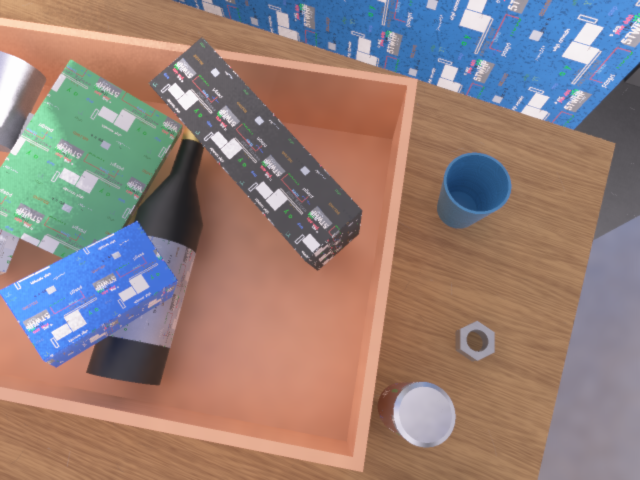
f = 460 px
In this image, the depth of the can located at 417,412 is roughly 397 mm.
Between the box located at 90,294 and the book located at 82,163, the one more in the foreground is the box.
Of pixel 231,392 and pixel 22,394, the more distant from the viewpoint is pixel 231,392.
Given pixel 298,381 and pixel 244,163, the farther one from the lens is pixel 298,381.
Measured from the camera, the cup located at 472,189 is 583 mm away.
